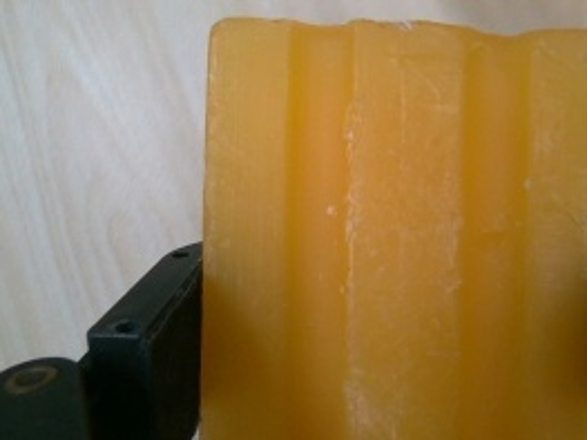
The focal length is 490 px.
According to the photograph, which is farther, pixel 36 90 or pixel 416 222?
pixel 36 90

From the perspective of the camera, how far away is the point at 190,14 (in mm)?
165

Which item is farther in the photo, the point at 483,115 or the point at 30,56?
the point at 30,56

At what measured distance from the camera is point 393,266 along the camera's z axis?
7.5 centimetres

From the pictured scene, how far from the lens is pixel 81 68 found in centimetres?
16.7

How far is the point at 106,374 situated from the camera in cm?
6.7

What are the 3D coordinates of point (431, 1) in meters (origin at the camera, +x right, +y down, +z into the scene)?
(0.046, -0.072, 0.157)

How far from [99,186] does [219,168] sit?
0.101 m

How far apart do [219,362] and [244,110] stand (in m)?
0.041

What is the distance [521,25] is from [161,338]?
150 mm

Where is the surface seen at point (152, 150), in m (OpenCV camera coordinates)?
(-0.045, -0.022, 0.165)

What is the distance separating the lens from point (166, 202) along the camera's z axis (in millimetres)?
164

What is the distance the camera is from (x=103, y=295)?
0.540 ft

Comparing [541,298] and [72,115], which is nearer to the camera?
[541,298]

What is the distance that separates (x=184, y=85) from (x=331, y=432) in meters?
0.124

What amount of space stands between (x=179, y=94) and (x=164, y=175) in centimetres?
2.7

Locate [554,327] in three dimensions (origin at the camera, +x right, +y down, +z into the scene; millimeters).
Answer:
(42, 17, 73)

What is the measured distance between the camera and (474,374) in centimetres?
7.5

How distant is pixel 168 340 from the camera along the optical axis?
7.1 centimetres

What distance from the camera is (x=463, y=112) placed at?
0.075 metres

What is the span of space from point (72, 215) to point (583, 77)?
151mm
